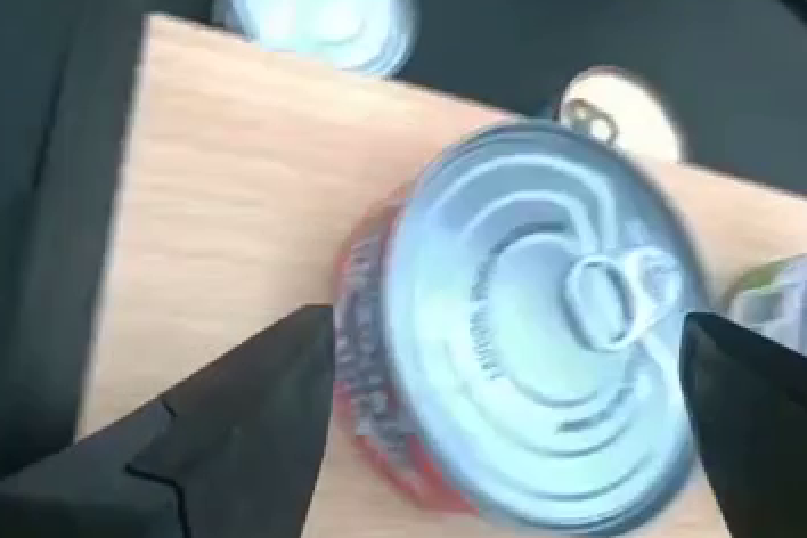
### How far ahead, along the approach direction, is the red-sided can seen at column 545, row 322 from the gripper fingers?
0.038 m

